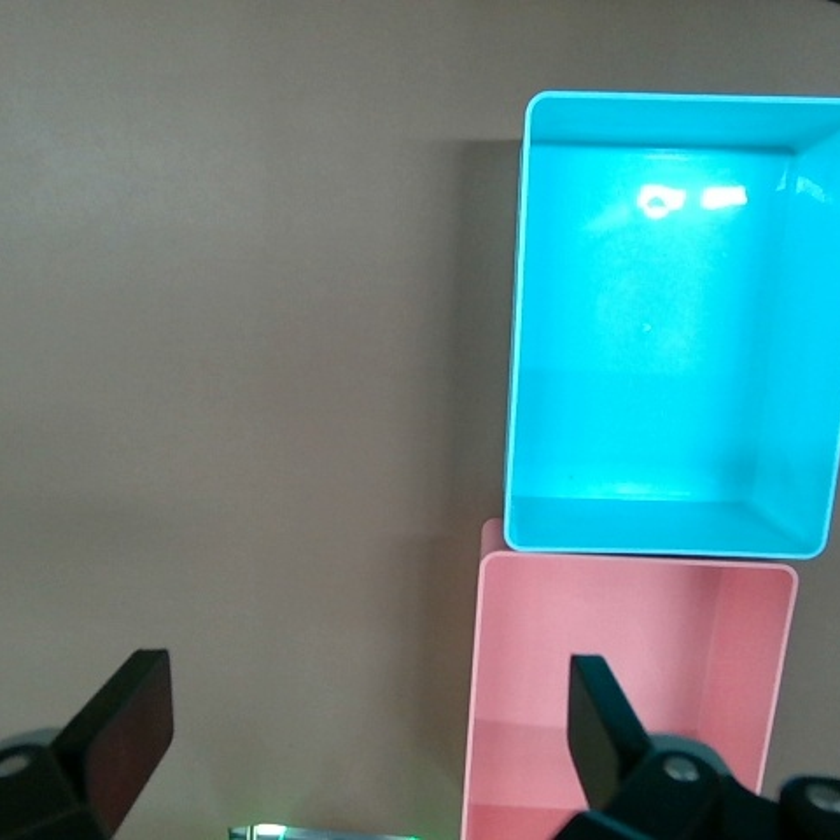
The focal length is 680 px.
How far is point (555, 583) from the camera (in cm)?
61.1
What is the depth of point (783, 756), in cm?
64.9
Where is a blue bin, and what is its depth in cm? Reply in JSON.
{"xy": [699, 228], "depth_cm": 54.4}
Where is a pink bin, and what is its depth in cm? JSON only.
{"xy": [690, 634], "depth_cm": 61.8}
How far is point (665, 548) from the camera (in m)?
0.502
